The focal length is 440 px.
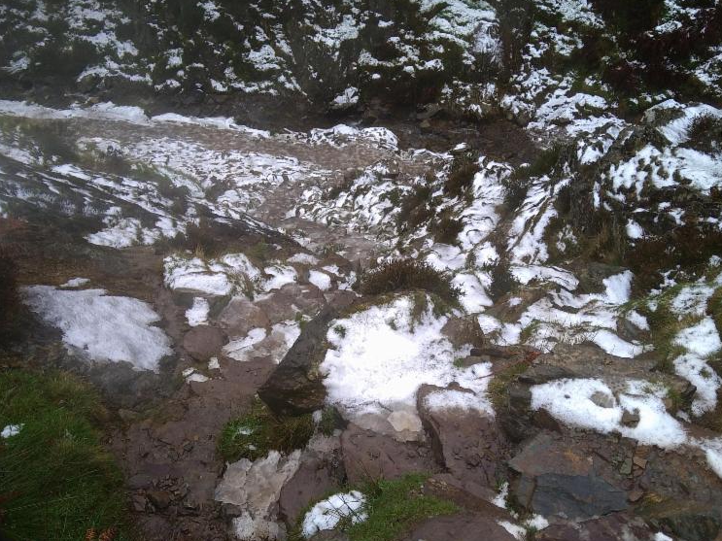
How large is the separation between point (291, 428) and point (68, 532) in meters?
1.67

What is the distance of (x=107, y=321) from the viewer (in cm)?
473

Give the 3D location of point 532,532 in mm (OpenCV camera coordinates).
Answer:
(1020, 1573, 2686)

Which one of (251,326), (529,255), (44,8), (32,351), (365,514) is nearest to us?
(365,514)

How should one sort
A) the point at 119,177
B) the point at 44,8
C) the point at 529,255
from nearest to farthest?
the point at 529,255
the point at 119,177
the point at 44,8

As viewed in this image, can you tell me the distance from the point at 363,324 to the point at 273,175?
339 inches

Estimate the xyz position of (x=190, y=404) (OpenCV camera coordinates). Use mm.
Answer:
(-1690, 1329, 4280)

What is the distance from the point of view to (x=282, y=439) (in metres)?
3.67

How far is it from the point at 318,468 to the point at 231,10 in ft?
49.2

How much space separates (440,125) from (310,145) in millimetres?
4086

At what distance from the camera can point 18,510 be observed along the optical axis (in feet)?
8.81

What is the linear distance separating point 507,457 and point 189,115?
49.1 feet

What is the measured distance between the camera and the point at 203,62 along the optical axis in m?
14.9

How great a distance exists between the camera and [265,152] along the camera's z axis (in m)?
13.4

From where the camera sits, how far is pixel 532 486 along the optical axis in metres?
2.94

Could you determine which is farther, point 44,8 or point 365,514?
point 44,8

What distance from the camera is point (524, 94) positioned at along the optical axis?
13.1 metres

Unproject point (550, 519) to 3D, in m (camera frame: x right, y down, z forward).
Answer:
(1.15, 1.52, 2.75)

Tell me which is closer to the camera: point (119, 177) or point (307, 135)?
point (119, 177)

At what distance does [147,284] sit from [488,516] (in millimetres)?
5097

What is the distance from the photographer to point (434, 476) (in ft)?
10.3

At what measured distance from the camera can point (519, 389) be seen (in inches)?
140

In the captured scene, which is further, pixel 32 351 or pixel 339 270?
pixel 339 270
